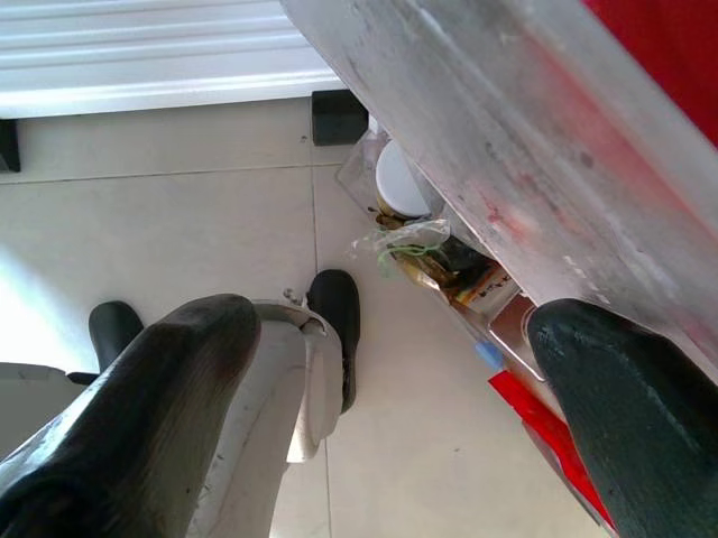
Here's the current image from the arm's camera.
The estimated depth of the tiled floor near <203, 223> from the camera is 625 millimeters.
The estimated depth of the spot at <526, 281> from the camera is 140 millimeters.
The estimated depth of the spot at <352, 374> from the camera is 623 millimeters.
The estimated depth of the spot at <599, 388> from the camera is 80 millimeters.
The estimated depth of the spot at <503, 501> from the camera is 626 millimeters.
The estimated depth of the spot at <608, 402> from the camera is 77 millimeters.
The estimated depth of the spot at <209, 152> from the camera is 621 millimeters.
